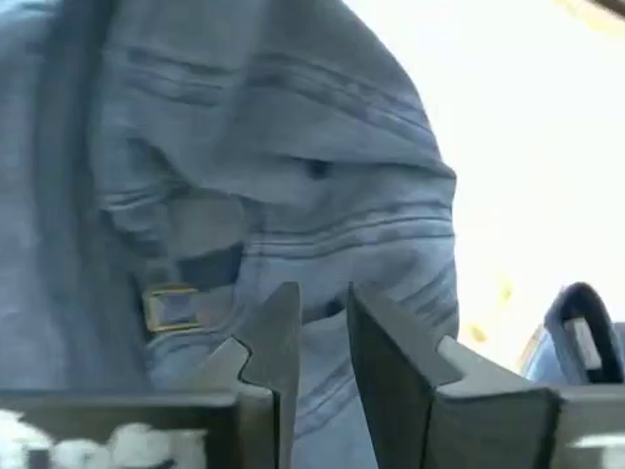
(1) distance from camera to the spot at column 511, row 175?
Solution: Roughly 15.1 in
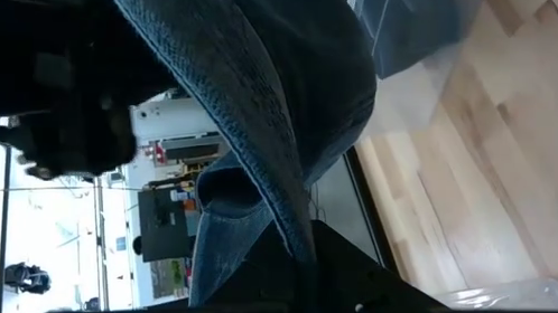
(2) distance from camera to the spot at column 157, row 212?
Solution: Roughly 124.2 in
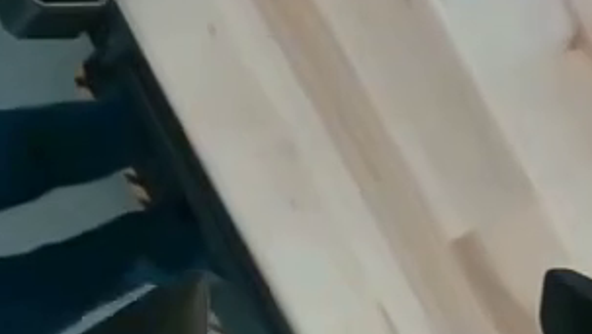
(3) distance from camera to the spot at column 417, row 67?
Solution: Roughly 10.7 in
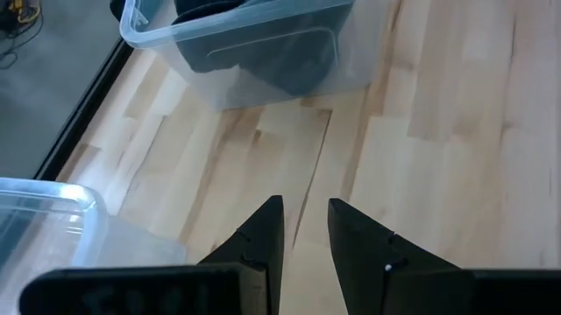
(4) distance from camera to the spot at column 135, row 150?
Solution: Roughly 15.3 in
